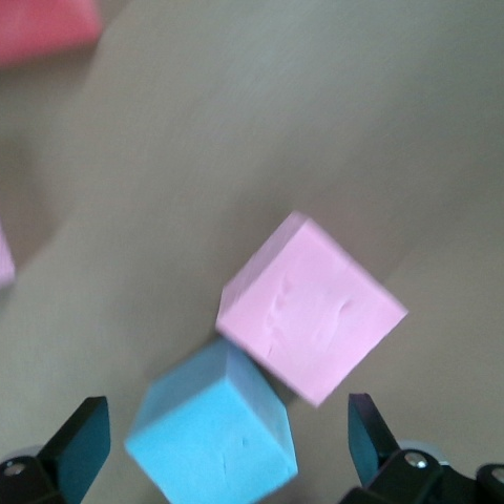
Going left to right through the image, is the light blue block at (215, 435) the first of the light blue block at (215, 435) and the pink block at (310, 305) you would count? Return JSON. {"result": "yes"}
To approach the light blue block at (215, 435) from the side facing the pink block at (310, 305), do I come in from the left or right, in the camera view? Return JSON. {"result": "right"}
